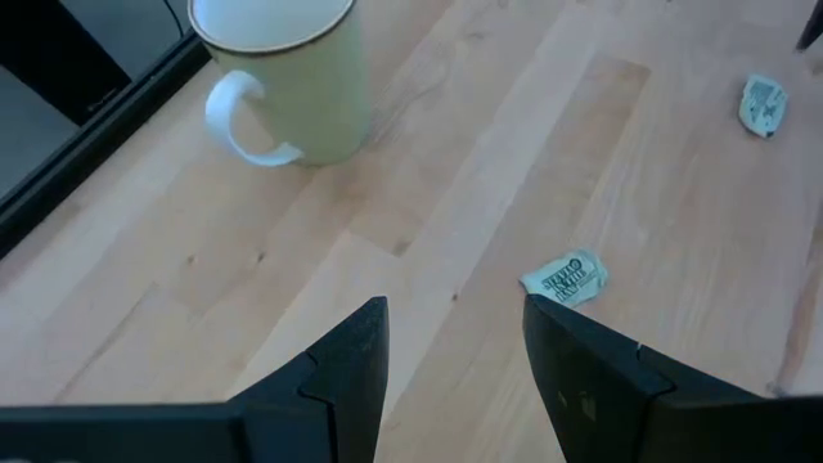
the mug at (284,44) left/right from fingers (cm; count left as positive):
+8
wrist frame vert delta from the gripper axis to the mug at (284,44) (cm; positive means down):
-8
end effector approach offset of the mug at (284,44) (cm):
15
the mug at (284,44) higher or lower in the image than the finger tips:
higher
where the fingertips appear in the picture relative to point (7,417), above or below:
above
